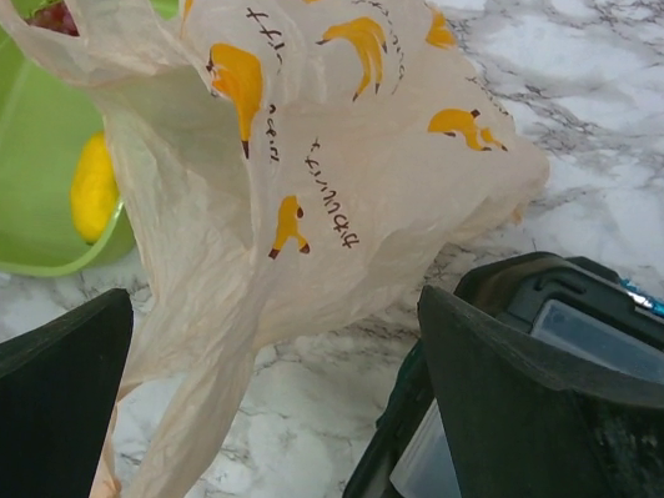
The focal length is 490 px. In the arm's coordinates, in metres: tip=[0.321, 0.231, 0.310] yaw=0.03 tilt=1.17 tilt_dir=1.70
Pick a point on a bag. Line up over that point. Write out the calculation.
Bag: at (303, 145)
Going straight down, the gripper lands at: (370, 349)
Error right in the image ≈ -0.012 m
Error up in the image ≈ 0.100 m
Image right, in the arm's axes = (cos(yaw), sin(yaw)) = (cos(0.03), sin(0.03)) = (1.000, 0.030)
Image up, in the arm's axes = (-sin(yaw), cos(yaw)) = (-0.030, 1.000)
Move = error right * image right + error up * image up = -0.012 * (1.000, 0.030) + 0.100 * (-0.030, 1.000) = (-0.015, 0.100) m
Target = tip + move = (0.321, 0.231) + (-0.015, 0.100) = (0.306, 0.331) m
Length of the move = sqrt((-0.015)^2 + 0.100^2) = 0.101 m
Lined up before moving (within 0.02 m)? 0.101 >= 0.02, so no
